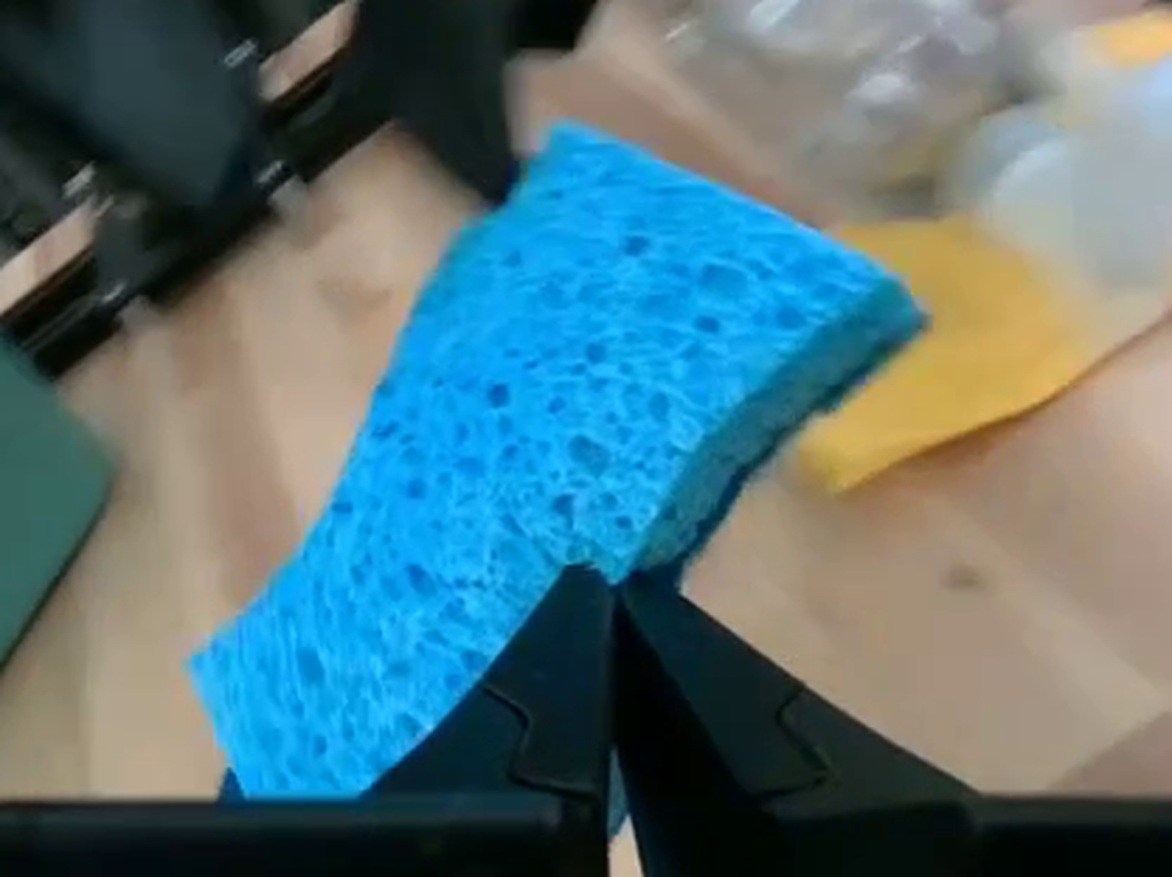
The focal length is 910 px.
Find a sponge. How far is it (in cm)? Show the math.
Location: (645, 319)
Opposite edges: (226, 744), (758, 206)
Size in the image = √((758 - 226)² + (744 - 206)²) = 757 px
Physical size ≈ 10.1 cm
Depth = focal length · physical size / size in the image = 910 · 10.1 / 757 = 12.1 cm
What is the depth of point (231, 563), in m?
0.36
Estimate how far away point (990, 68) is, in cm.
24.0
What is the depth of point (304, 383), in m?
0.41
